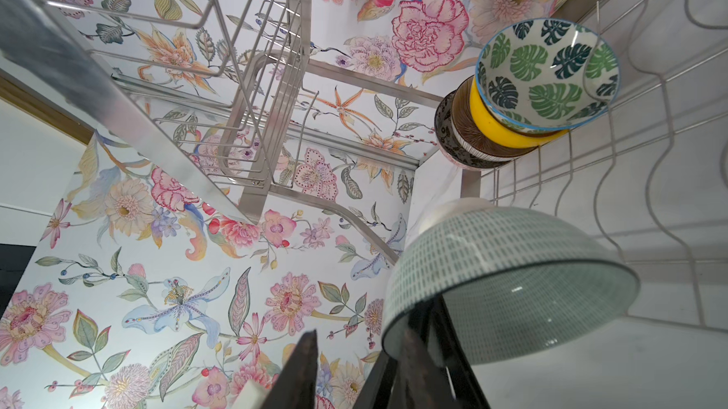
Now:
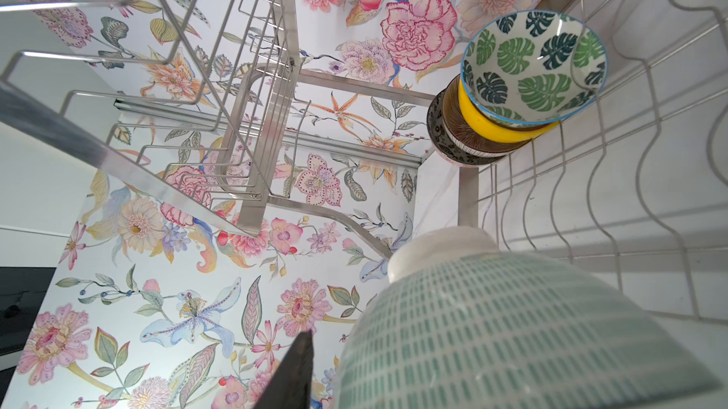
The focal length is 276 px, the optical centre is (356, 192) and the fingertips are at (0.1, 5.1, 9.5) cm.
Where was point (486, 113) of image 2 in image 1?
[498, 116]
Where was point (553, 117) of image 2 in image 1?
[564, 124]
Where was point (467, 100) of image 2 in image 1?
[479, 101]
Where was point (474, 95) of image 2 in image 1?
[487, 98]
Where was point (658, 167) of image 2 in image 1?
[669, 179]
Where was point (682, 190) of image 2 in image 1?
[693, 203]
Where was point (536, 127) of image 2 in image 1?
[546, 134]
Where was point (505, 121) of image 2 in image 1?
[516, 125]
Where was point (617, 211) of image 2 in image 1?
[625, 221]
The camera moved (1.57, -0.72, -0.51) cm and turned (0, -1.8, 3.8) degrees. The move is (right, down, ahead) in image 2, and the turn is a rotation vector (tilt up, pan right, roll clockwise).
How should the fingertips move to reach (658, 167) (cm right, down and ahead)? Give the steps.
Match in image 1: (669, 179)
Lens distortion: small
Without the rotation = (669, 179) rotated by (0, 1.8, -3.8) degrees = (688, 157)
Parallax in x = 688 - 658 = 30 px
Pixels from centre = 688 - 356 = 332 px
Depth = (focal length × move right - pixels from centre × move ahead) / parallax = (276 × 1.57 - 332 × (-0.51)) / 30 = (433.32 - (-169.32)) / 30 = 602.64 / 30 = 20.1 cm
Right of the camera ≈ 22.1 cm
Down from the camera ≈ -1.7 cm
Offset = (right, down, depth) - fingertips = (22.1, -1.7, 20.1) - (0.1, 5.1, 9.5) = (22.0, -6.8, 10.6) cm
Between the fingers? no
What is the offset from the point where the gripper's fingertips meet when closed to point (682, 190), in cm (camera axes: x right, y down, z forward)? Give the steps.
Match in image 1: (693, 203)
Lens distortion: small
Without the rotation = (693, 203) rotated by (0, 1.8, -3.8) degrees = (715, 180)
Parallax in x = 715 - 682 = 33 px
Pixels from centre = 715 - 356 = 359 px
Depth = (focal length × move right - pixels from centre × move ahead) / parallax = (276 × 1.57 - 359 × (-0.51)) / 33 = (433.32 - (-183.09)) / 33 = 616.41 / 33 = 18.7 cm
Right of the camera = (x - centre x) × depth / focal length = (682 - 356) × 18.7 / 276 = 22.1 cm
Down from the camera = (y - centre y) × depth / focal length = (190 - 192) × 18.7 / 276 = -0.1 cm
Offset = (right, down, depth) - fingertips = (22.1, -0.1, 18.7) - (0.1, 5.1, 9.5) = (22.0, -5.2, 9.2) cm
Between the fingers? no
